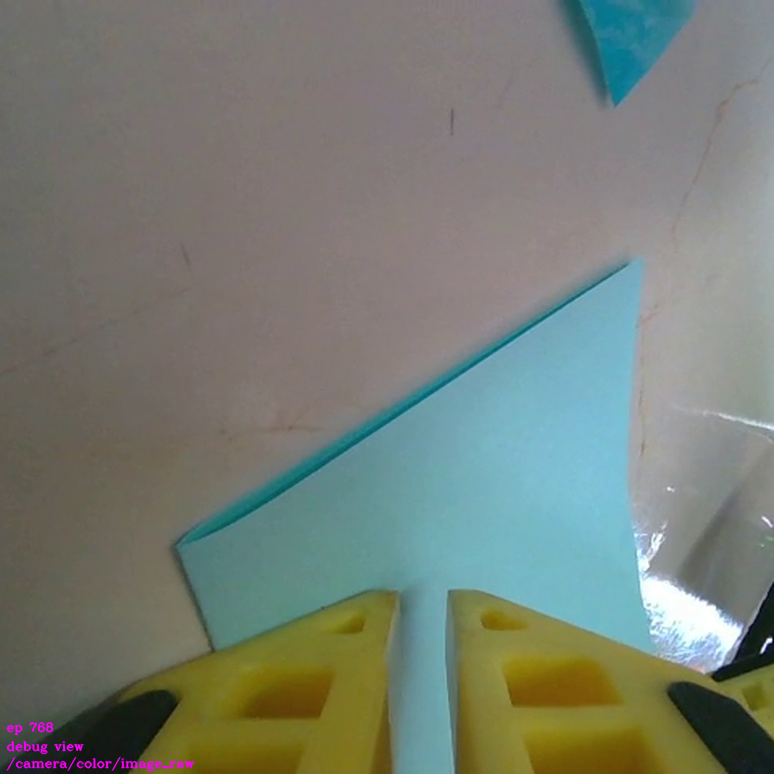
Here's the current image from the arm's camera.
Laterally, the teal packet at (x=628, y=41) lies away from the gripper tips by 3.2 cm right.
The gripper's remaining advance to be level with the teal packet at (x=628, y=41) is 4.0 cm.
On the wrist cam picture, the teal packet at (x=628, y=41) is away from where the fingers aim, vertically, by 7.8 cm up.
